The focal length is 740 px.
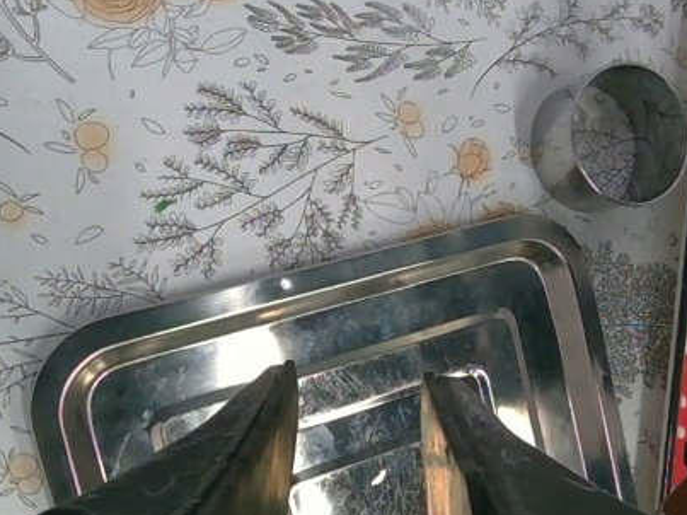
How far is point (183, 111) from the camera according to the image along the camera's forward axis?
308 mm

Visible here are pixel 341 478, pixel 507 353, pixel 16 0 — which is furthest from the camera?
pixel 507 353

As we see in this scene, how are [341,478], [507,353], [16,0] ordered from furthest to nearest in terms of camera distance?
[507,353] → [341,478] → [16,0]

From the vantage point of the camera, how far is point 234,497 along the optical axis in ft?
0.277

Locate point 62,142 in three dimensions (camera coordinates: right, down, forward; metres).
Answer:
(-0.109, -0.044, 0.292)

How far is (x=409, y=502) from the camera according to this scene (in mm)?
332

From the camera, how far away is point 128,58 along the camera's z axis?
11.91 inches

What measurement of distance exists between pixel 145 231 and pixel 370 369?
0.374 ft

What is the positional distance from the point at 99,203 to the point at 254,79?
0.084 m

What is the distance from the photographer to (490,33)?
359mm

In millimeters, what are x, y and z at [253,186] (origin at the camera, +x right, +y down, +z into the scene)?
(-38, -30, 316)

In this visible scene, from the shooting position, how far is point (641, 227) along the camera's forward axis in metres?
0.384

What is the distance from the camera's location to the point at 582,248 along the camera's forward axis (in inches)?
14.59

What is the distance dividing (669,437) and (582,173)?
0.478ft

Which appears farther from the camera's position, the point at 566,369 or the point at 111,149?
the point at 566,369

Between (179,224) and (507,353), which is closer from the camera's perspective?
(179,224)

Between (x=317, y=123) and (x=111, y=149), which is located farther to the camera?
(x=317, y=123)

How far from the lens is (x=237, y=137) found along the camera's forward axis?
0.315 metres

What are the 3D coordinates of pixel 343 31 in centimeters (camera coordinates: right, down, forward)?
(0.0, -10.0, 33.4)

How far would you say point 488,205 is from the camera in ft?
1.160

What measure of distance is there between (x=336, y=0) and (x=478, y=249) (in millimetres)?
129

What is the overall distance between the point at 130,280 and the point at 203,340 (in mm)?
38

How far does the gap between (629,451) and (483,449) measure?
0.319 meters
